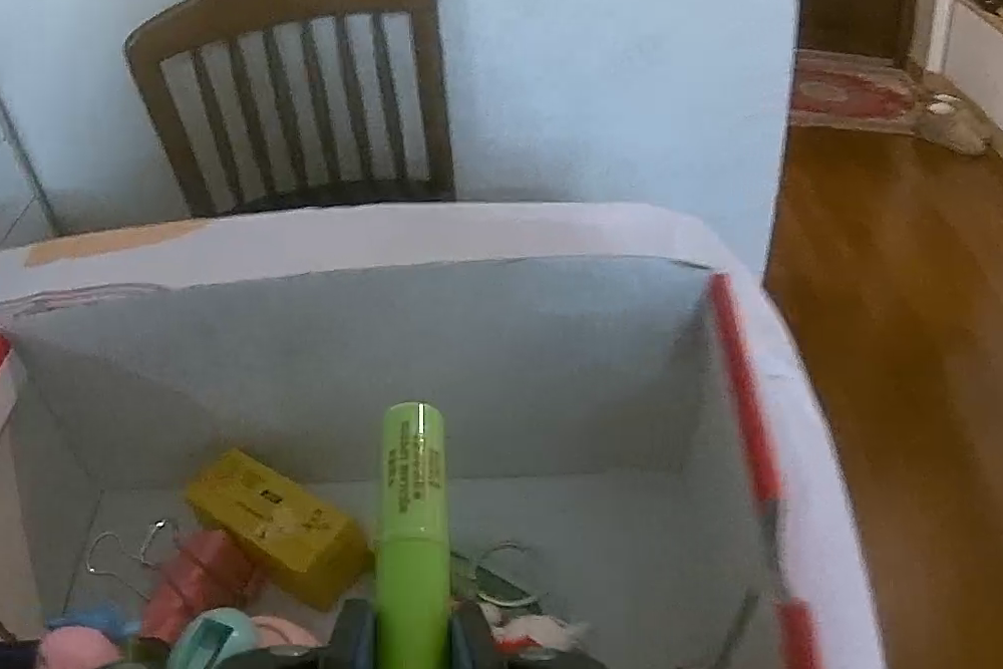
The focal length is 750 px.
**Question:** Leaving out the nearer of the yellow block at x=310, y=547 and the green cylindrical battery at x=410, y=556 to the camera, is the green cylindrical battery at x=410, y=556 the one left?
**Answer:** no

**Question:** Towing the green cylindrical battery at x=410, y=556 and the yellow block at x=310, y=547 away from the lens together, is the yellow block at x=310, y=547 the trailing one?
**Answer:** no

